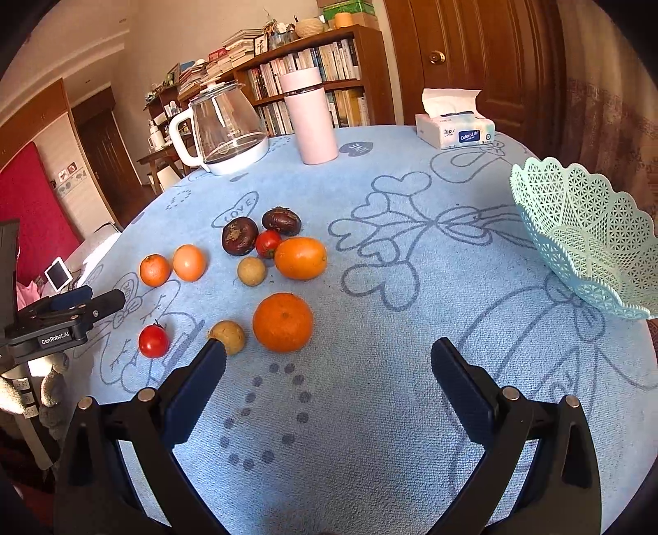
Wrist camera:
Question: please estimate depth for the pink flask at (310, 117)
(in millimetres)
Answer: 336

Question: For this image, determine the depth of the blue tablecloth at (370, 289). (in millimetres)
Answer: 188

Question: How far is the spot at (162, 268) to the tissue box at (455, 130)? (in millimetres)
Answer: 464

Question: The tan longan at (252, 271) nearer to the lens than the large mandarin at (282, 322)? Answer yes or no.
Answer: no

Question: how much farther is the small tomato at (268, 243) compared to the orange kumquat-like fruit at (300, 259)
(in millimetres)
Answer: 38

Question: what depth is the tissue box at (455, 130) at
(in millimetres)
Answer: 329

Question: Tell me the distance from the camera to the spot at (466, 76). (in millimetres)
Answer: 722

